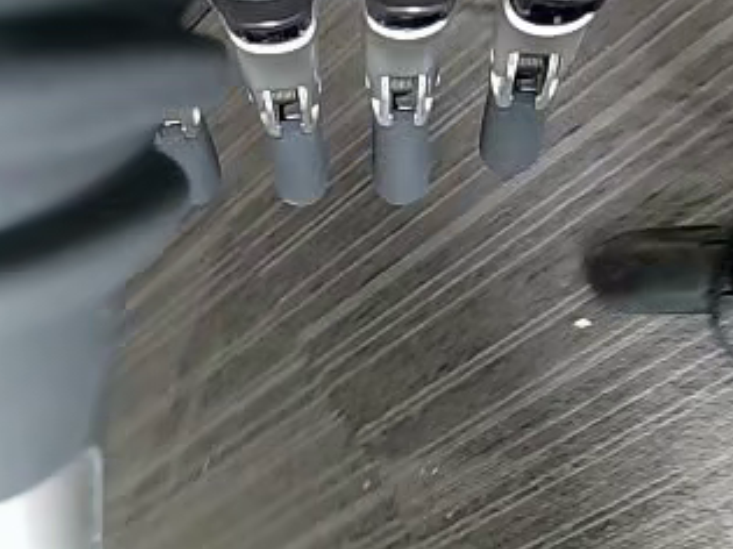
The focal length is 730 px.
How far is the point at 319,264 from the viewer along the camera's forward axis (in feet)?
2.32

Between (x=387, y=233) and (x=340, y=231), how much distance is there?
48 mm

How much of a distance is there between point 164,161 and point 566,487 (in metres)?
0.62

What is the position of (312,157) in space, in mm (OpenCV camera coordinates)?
(-15, -32, 198)

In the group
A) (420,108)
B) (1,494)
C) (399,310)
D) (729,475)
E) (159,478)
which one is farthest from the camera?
(159,478)

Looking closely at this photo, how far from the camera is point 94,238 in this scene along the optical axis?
6.3 cm

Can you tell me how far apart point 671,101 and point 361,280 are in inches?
11.89

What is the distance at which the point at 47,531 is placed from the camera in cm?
7.0

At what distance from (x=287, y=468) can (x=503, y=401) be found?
0.24 metres

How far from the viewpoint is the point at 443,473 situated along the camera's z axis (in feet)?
2.21

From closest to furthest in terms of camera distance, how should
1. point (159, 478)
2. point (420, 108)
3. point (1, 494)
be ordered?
point (1, 494) → point (420, 108) → point (159, 478)

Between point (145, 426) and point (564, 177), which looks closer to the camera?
point (564, 177)

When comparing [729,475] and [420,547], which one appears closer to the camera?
[729,475]

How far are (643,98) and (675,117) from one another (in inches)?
1.13

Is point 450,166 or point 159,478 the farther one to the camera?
point 159,478

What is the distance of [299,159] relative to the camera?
0.20 metres

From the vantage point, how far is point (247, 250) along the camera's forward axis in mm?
739

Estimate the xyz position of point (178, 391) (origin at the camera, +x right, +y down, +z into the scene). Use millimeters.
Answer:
(-205, 128, 789)

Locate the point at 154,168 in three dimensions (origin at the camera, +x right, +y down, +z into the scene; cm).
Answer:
(-2.1, -1.0, 7.1)

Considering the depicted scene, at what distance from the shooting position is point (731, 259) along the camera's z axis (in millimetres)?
548

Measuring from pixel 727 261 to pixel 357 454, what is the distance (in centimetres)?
36.8

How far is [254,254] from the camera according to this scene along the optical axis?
73.5cm

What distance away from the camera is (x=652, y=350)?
0.60 meters
